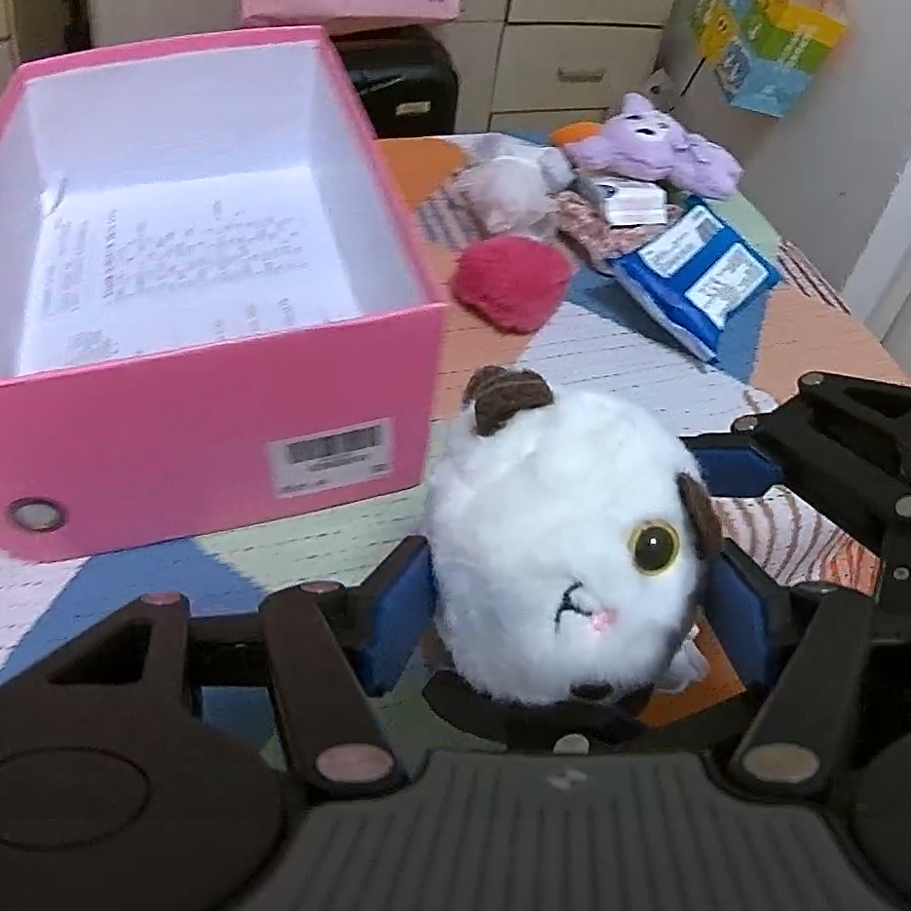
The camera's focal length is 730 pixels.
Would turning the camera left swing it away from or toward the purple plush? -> Away from.
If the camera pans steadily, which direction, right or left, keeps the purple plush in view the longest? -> Right.
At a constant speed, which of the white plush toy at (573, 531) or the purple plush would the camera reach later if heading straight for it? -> The purple plush.
